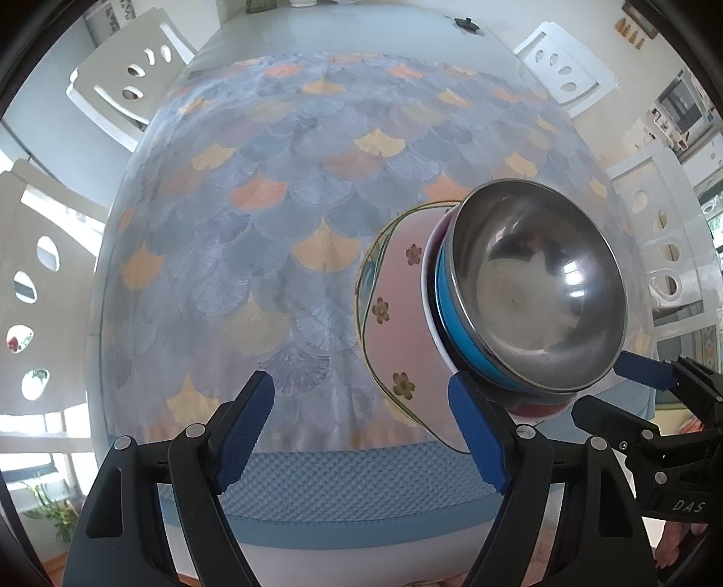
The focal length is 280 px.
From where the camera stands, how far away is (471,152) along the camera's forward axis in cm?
28.4

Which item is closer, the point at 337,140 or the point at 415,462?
the point at 415,462

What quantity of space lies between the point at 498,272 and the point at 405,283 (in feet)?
0.208

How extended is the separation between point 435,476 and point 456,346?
0.491 feet

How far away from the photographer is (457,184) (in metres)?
0.268

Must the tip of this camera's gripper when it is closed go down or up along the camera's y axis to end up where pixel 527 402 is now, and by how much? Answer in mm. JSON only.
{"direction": "down", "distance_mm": 20}

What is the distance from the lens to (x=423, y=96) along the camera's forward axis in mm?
309

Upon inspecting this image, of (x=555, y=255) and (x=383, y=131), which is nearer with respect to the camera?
(x=555, y=255)

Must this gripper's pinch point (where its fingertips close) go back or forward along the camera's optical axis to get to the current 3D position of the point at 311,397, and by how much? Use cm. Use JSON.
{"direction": "forward", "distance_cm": 7.5}

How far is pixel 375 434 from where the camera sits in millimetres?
203

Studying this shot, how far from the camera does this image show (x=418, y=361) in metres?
0.174

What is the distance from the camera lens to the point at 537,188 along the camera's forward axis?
0.131 m

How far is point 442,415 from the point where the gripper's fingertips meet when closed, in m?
0.074

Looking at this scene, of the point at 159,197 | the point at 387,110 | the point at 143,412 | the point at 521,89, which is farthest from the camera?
the point at 521,89

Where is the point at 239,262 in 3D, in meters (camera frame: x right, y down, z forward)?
(-0.104, -0.035, 0.227)

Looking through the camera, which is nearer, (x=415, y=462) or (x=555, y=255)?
(x=555, y=255)

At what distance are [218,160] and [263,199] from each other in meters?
0.088

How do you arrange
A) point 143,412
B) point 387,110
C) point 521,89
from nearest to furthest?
point 143,412 < point 387,110 < point 521,89

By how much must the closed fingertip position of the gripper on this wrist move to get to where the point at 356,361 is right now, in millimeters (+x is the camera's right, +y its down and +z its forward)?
(-2, 12, 85)

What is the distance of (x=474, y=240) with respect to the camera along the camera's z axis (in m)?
0.134

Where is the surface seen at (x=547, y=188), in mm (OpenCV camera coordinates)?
(114, -68, 130)

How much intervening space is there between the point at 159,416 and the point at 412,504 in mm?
235

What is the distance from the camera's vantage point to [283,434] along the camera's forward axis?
19.6 centimetres

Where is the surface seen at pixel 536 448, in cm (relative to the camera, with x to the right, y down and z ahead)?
(5.1, 4.3, 6.0)

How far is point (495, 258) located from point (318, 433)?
0.176 meters

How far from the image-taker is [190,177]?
0.244 m

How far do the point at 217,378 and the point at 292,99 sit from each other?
1.110ft
